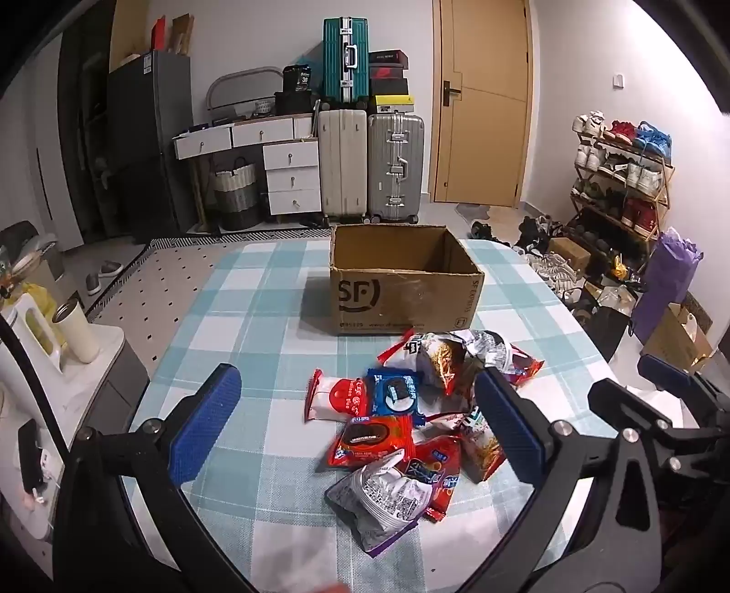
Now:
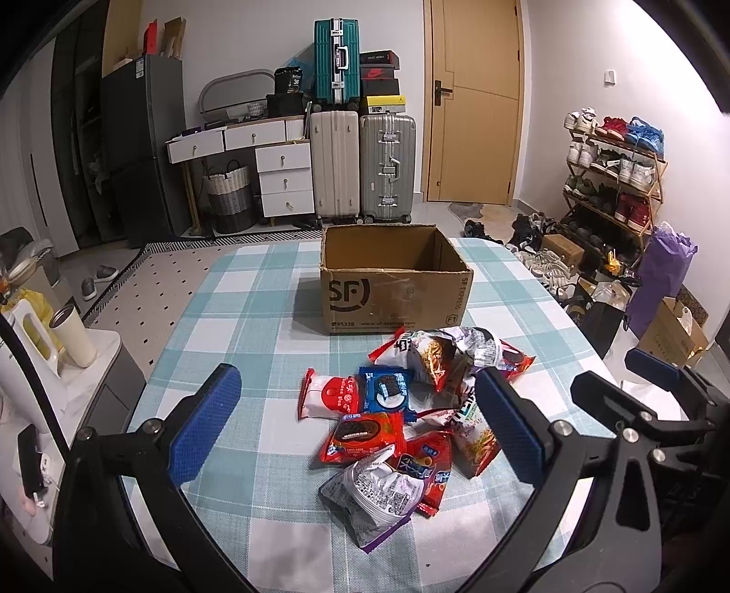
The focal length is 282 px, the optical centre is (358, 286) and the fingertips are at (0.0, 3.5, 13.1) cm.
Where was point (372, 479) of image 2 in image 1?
[381, 484]
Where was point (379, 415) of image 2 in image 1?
[388, 419]
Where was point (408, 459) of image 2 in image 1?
[417, 464]
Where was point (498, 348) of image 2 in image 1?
[509, 352]
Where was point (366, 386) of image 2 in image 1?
[374, 388]
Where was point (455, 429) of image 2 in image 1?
[464, 433]
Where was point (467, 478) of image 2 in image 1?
[474, 483]
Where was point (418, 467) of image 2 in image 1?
[427, 472]
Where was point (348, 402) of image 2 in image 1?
[356, 405]
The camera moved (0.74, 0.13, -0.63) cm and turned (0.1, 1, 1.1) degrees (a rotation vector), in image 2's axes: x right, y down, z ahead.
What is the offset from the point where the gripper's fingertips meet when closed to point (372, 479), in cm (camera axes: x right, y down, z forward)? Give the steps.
Same point in image 1: (381, 484)
Lens distortion: too large to triangulate
Depth ≈ 21.6 cm
Right of the camera ≈ 1.4 cm
Down from the camera ≈ 17.9 cm
Offset = (right, down, depth) - fingertips = (1.4, 17.9, 21.6) - (0.0, 3.5, 13.1) = (1.4, 14.4, 8.5) cm
Would closing now pinch that exact spot? no
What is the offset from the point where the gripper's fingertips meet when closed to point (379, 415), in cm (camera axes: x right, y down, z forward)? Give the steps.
Same point in image 1: (388, 419)
Lens distortion: small
Without the rotation = (388, 419) rotated by (-0.1, -1, -1.1) degrees = (386, 419)
Disparity in x = 386 - 379 = 7 px, too small to triangulate
Depth ≈ 29.4 cm
Right of the camera ≈ 2.5 cm
Down from the camera ≈ 14.6 cm
Offset = (right, down, depth) - fingertips = (2.5, 14.6, 29.4) - (0.0, 3.5, 13.1) = (2.5, 11.1, 16.3) cm
Would closing now pinch that exact spot? no
